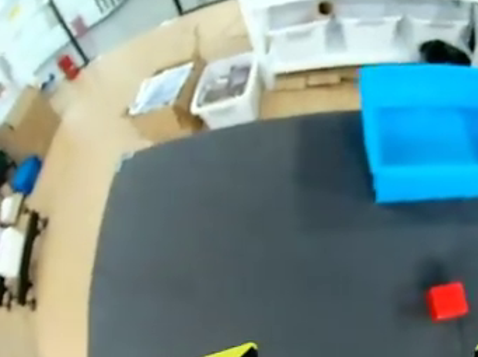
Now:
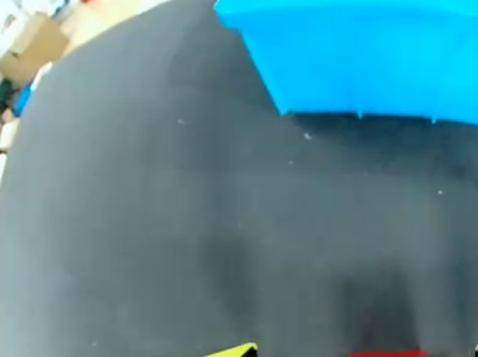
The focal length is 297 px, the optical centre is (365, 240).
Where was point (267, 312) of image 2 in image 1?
[392, 283]
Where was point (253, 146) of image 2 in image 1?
[369, 219]
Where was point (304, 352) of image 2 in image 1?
[409, 295]
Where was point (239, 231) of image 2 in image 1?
[373, 254]
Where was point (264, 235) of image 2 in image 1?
[384, 254]
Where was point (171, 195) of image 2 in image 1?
[332, 242]
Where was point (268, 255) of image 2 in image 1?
[388, 261]
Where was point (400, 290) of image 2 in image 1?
[440, 266]
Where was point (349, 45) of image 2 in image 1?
[413, 180]
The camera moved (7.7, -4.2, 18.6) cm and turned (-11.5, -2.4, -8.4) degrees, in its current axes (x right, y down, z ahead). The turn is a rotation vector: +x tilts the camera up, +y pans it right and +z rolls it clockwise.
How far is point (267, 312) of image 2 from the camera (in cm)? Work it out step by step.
Match in image 1: (392, 283)
Lens distortion: too large to triangulate
Depth ≈ 11.4 cm
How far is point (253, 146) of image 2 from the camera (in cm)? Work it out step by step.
Match in image 1: (369, 219)
Lens distortion: too large to triangulate
Depth ≈ 12.5 cm
